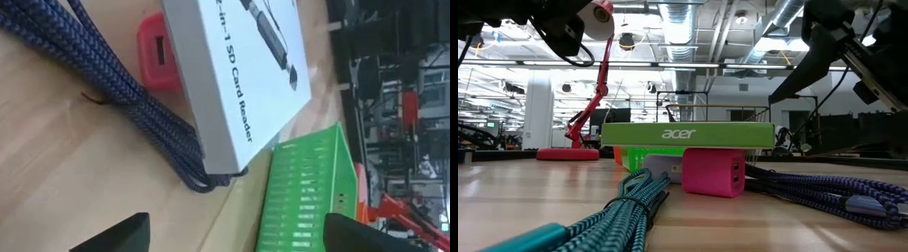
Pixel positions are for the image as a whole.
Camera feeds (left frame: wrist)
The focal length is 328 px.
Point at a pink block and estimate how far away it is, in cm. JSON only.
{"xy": [152, 51], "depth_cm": 14.5}
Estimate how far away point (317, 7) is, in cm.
45.9
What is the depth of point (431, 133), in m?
3.804
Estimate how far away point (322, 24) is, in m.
0.481
